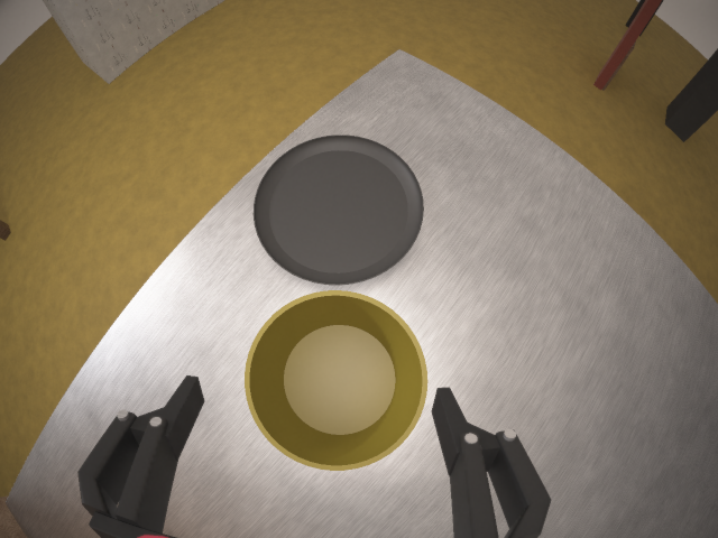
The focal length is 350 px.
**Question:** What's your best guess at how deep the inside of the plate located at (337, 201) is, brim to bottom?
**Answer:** ~0.011 m

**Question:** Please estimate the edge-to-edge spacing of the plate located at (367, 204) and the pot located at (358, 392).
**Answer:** ~0.032 m

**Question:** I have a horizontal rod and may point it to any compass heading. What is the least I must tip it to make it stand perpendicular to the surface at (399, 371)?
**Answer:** ~13 deg

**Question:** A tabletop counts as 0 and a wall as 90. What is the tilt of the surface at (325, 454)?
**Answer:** ~81 deg

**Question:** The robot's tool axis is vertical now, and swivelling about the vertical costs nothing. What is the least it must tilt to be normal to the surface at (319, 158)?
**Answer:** ~2 deg

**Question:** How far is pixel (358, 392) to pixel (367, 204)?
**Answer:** ~0.207 m

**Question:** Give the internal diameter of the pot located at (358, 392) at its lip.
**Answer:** ~0.138 m

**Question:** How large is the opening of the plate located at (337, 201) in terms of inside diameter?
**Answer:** ~0.190 m

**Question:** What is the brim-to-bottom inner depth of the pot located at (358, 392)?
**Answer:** ~0.075 m

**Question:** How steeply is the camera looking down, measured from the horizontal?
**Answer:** ~72 deg

